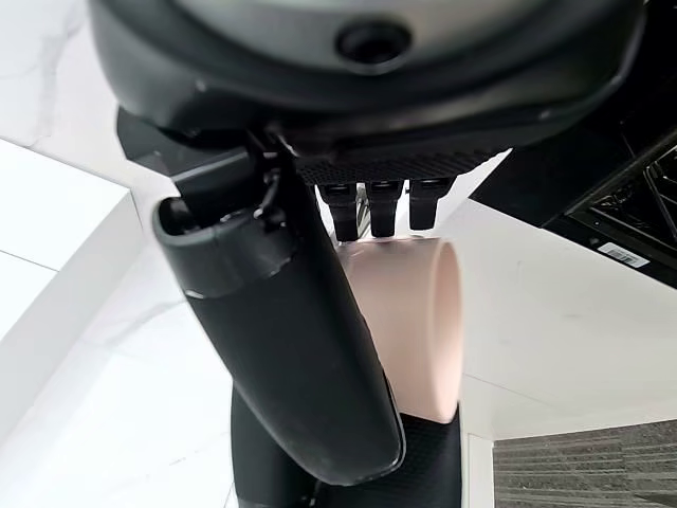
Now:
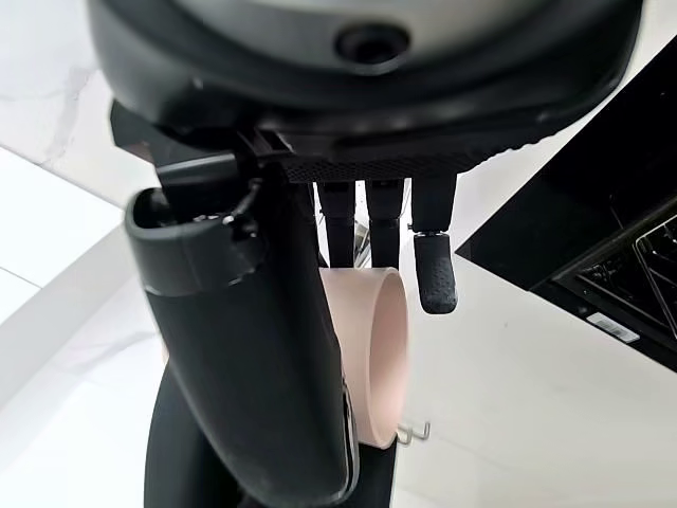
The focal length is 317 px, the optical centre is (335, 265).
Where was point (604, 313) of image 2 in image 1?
[615, 242]
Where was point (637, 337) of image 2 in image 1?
[647, 262]
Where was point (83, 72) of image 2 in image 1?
[56, 41]
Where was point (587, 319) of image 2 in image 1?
[599, 249]
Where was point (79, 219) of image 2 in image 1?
[81, 200]
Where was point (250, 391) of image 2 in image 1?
moved
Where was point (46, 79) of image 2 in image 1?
[19, 56]
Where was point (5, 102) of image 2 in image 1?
out of view
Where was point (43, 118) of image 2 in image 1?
[24, 97]
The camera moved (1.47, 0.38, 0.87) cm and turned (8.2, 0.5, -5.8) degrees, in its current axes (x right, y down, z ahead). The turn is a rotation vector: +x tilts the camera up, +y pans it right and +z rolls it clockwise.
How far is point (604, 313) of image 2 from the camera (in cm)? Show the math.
Same point in image 1: (615, 242)
Lens distortion: small
With the camera's turn undone = (615, 242) rotated by (-8.2, -0.5, 5.8) degrees = (610, 316)
Shift in x = 610 - 604 = 6 px, too small to triangulate
Depth by eye: about 34.8 cm
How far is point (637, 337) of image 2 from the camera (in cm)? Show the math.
Same point in image 1: (647, 262)
Lens distortion: small
With the camera's turn undone = (647, 262) rotated by (-8.2, -0.5, 5.8) degrees = (643, 339)
Shift in x = 643 - 637 = 6 px, too small to triangulate
Depth by eye: about 35.3 cm
